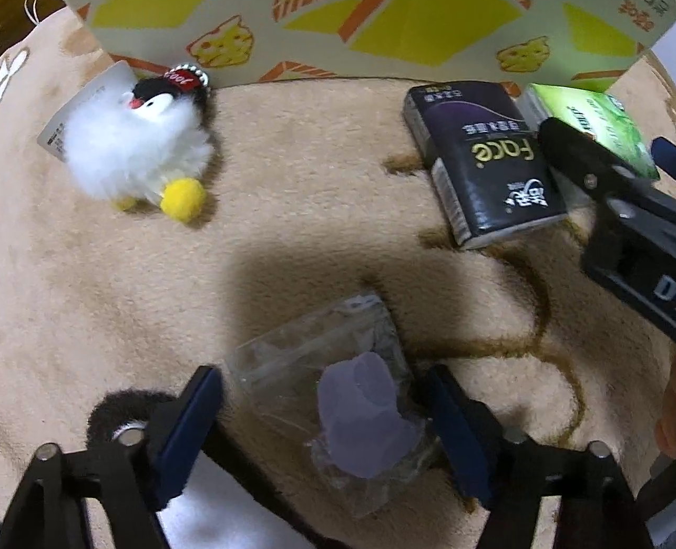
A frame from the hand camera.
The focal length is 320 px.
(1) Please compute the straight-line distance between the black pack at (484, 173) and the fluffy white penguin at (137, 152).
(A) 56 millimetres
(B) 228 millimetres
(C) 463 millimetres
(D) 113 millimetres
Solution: (D) 113 millimetres
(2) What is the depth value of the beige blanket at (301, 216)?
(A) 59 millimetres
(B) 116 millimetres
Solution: (B) 116 millimetres
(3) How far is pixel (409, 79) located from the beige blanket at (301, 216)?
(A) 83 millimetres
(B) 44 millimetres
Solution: (A) 83 millimetres
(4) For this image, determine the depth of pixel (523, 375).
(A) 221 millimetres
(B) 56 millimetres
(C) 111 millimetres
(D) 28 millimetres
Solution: (C) 111 millimetres
